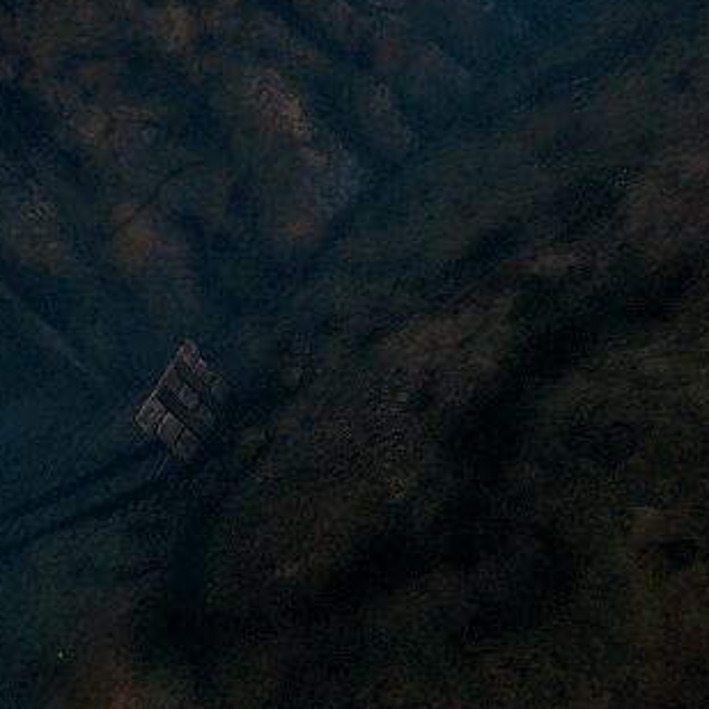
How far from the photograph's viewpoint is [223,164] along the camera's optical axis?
9903 millimetres

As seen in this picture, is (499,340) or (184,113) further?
(184,113)

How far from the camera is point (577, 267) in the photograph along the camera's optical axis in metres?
4.91

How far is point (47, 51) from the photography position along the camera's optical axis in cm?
898

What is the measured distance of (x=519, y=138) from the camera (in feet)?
25.9

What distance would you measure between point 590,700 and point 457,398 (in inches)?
87.2

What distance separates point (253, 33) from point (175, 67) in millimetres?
1133

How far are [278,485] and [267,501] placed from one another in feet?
0.46

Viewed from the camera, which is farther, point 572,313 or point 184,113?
point 184,113

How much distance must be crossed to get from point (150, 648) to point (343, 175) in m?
6.67

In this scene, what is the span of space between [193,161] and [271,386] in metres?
4.64

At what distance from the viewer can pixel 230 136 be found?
32.1ft

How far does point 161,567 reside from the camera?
530 cm

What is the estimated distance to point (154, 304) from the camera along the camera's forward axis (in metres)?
9.85

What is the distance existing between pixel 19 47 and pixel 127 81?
1468 mm

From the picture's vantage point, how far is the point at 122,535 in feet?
20.5

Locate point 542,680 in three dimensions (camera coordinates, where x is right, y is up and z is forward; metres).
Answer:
(0.72, -1.25, 2.73)

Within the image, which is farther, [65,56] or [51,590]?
[65,56]

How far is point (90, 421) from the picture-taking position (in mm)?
9761

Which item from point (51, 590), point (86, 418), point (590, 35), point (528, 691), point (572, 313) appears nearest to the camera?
point (528, 691)

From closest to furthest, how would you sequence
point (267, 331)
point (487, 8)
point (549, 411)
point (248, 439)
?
point (549, 411), point (248, 439), point (267, 331), point (487, 8)

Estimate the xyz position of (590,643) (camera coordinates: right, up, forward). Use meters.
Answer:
(0.90, -1.10, 2.72)

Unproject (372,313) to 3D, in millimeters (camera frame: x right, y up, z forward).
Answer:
(154, 332, 6331)
